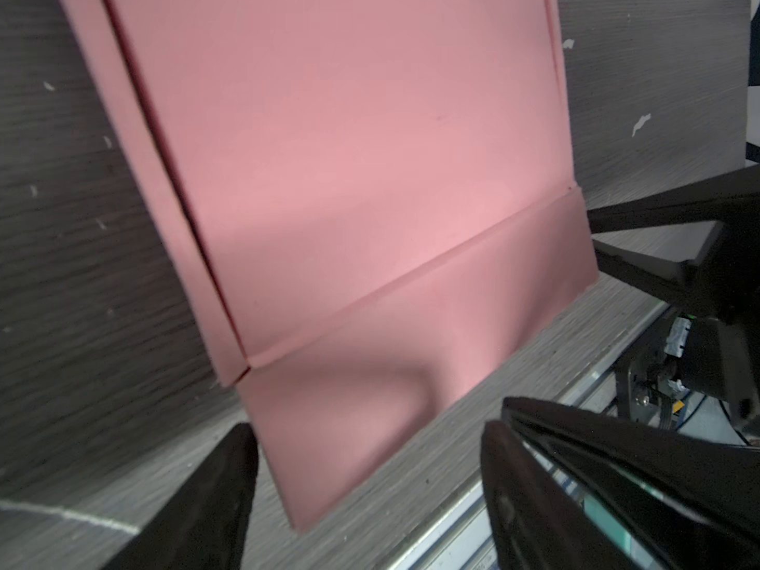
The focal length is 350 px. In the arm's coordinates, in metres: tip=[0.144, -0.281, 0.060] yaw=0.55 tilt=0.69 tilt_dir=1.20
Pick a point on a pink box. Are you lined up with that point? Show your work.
Pink box: at (334, 95)
Where the gripper would land if lowered straight down: (362, 443)
Error right in the picture ≈ -0.008 m
Error up in the picture ≈ 0.086 m
Picture right, in the arm's axes = (cos(yaw), sin(yaw)) = (cos(0.55), sin(0.55)) = (0.853, 0.523)
Picture up, in the arm's axes = (-sin(yaw), cos(yaw)) = (-0.523, 0.853)
Move = error right × picture right + error up × picture up = -0.008 × (0.853, 0.523) + 0.086 × (-0.523, 0.853) = (-0.052, 0.069) m
Target = tip + move = (0.144, -0.281) + (-0.052, 0.069) = (0.092, -0.212) m
Length of the move = √((-0.052)² + 0.069²) = 0.086 m
Lined up (within 0.02 m)? 0.086 ≥ 0.02, so no
